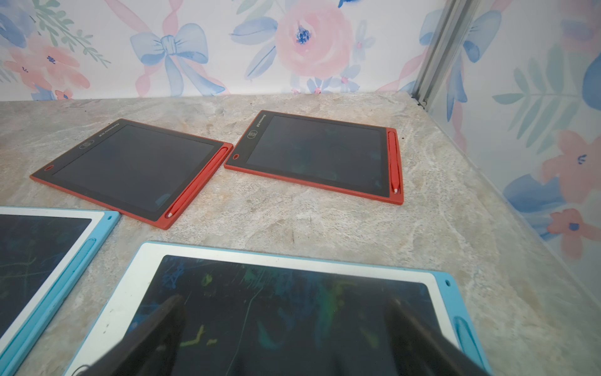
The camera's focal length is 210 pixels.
1. Identify whether the end effector should move up or down in the wrist image to point at the white tablet seen at (280, 314). Return JSON.
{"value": "down"}
2. How far forward of the tool tip is the white tablet seen at (280, 314), along the tool axis? (Unit: metres) Return JSON.
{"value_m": 0.048}
3. how much left or right till im lined up with the white tablet seen at (280, 314)
(Unit: metres) Return JSON. Count left as positive.
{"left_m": 0.008}
